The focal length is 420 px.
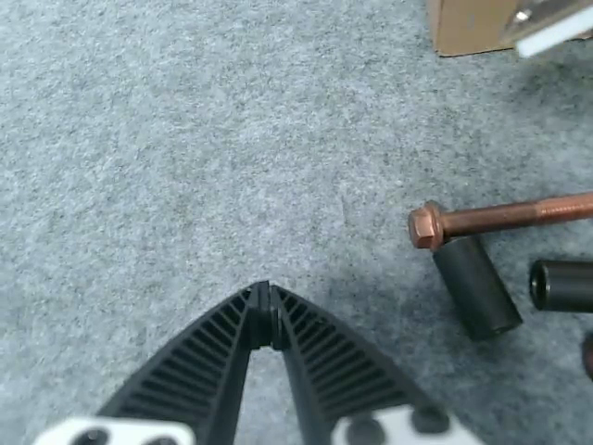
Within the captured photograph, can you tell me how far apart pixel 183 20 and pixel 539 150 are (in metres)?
0.220

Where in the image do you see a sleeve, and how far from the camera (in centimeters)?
(473, 288), 14.6 centimeters

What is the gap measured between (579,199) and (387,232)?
7.2 cm

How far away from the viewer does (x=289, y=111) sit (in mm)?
218

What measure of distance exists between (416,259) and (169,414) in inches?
4.67

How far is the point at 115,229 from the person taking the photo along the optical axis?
207 millimetres

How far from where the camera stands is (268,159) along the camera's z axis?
0.679 ft

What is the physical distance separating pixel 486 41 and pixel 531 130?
0.051 meters

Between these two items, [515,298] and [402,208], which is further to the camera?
[402,208]

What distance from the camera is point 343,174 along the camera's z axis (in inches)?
7.64

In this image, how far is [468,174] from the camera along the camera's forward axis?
0.595 ft

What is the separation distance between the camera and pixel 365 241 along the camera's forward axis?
178mm

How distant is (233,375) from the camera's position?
96 mm

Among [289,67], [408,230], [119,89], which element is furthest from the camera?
[119,89]

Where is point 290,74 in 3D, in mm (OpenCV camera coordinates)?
(-2, -81, 229)

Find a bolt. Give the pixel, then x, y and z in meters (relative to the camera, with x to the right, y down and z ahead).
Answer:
[500,218], at (0.078, -0.002, 0.160)

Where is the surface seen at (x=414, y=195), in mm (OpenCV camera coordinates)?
(52, -12, 182)

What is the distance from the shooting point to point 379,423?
7.6 cm

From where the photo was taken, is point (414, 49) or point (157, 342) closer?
point (157, 342)
